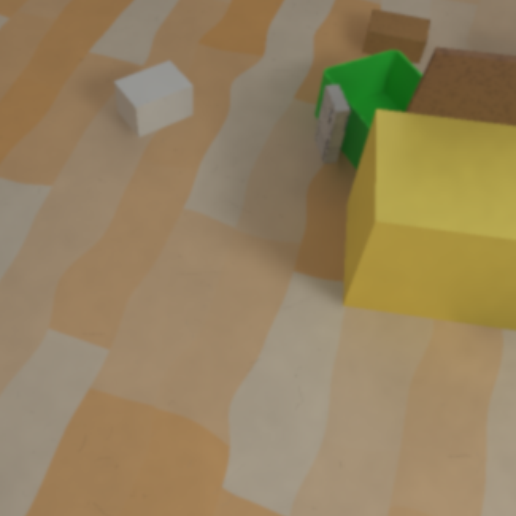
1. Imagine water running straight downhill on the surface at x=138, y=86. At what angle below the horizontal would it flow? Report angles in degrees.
0
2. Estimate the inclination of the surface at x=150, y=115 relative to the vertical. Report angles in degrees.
0
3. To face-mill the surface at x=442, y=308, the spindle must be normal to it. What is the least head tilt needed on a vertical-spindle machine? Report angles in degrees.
90
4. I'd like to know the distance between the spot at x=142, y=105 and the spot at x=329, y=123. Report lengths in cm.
16
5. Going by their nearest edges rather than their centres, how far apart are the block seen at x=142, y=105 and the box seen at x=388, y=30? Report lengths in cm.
20
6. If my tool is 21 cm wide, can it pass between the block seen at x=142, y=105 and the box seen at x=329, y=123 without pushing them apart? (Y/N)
N
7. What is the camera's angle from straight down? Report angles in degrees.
36
